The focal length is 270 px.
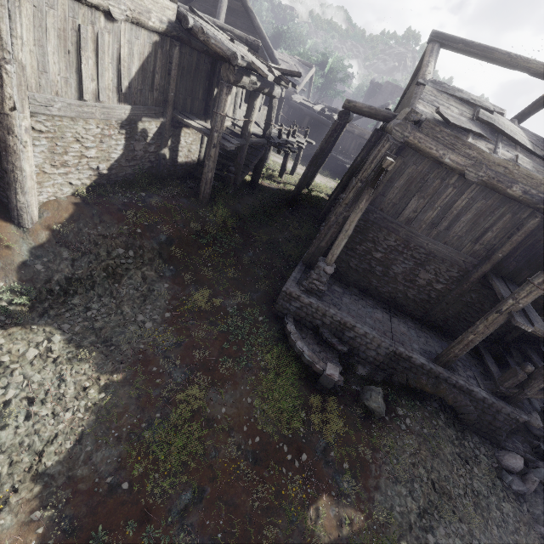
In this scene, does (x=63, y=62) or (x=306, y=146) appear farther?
(x=306, y=146)

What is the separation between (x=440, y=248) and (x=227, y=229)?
7.96 metres

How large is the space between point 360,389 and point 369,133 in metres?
26.8

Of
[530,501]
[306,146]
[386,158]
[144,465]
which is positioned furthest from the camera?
[306,146]

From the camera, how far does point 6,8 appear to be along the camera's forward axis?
5.15 m

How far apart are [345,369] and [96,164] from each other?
33.6ft

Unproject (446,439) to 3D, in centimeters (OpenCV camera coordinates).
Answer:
(540, 517, 841)

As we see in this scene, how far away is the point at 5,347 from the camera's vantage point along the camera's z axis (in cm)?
622

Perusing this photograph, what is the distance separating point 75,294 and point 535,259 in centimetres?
1402

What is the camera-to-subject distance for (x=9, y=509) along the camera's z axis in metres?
4.62

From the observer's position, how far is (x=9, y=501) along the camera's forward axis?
15.4 ft

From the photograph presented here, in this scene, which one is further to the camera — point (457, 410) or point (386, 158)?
point (457, 410)

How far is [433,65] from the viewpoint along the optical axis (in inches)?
382

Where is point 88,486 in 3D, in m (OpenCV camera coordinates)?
(-3.48, 4.07, 5.16)

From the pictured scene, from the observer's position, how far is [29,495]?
482cm

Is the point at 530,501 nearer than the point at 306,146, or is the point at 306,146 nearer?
the point at 530,501

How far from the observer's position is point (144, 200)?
9.64m

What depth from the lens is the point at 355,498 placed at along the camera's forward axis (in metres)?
6.56

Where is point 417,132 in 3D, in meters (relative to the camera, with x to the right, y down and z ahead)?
(4.39, -4.21, 8.20)

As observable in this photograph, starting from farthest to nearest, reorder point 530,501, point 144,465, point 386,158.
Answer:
point 530,501 → point 386,158 → point 144,465

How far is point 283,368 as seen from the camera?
7.97m

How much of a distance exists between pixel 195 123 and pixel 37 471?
1089 cm

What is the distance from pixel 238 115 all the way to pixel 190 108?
13.8 ft
